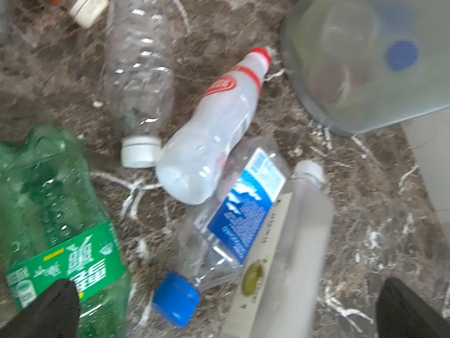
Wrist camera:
Of the blue cap @ (177, 296) and the green bottle, which has the smaller depth?
=> The green bottle
How wide is the blue cap @ (177, 296), for grasping purposes (cm)?
=> 2.9 centimetres
